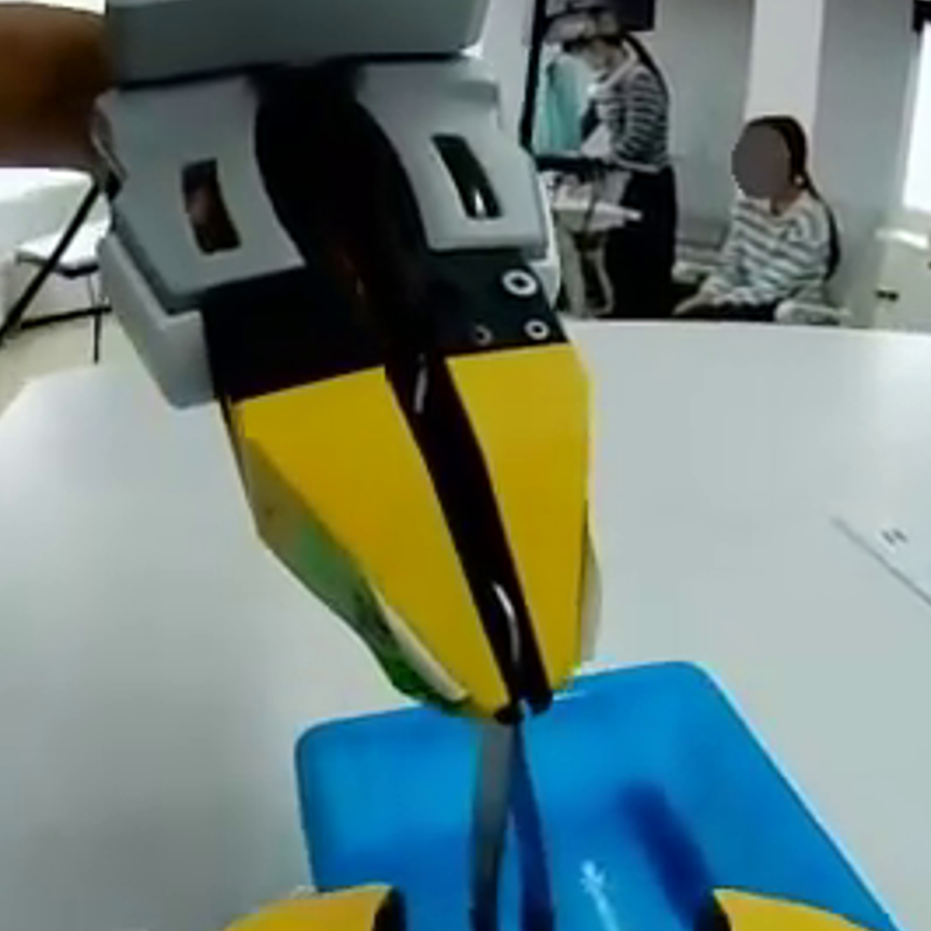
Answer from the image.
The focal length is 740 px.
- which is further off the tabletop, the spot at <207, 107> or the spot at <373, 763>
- the spot at <207, 107>
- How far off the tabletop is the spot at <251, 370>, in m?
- approx. 0.167 meters
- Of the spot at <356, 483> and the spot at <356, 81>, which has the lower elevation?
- the spot at <356, 483>
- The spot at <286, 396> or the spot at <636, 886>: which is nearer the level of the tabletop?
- the spot at <636, 886>
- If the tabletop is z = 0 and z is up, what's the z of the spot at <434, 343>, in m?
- approx. 0.167 meters
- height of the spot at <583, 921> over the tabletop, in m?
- approx. 0.000 meters
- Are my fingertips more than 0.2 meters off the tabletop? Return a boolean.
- false
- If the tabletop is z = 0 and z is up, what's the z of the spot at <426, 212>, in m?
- approx. 0.184 meters
